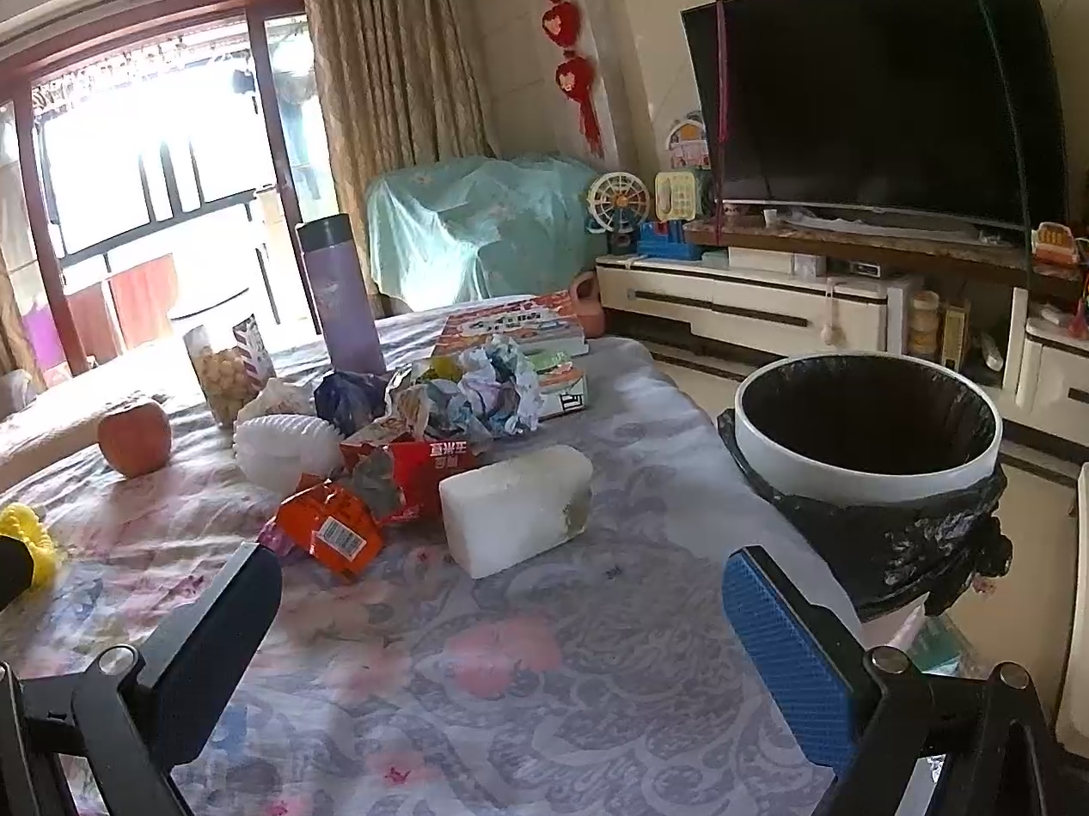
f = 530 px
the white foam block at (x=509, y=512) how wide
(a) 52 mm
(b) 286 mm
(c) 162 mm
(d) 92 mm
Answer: (a)
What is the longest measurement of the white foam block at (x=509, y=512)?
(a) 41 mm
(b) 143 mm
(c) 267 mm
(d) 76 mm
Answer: (d)
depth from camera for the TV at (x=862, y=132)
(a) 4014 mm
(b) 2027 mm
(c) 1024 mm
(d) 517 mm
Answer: (c)
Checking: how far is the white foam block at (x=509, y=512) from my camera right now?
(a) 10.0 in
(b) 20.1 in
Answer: (a)
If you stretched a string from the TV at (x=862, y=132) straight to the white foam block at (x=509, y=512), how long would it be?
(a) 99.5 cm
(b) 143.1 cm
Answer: (b)
